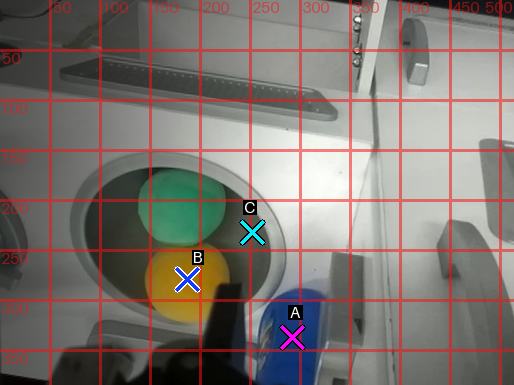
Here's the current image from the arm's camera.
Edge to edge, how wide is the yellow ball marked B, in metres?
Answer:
0.065 m
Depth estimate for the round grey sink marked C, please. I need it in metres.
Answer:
0.424 m
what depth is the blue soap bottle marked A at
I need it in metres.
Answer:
0.381 m
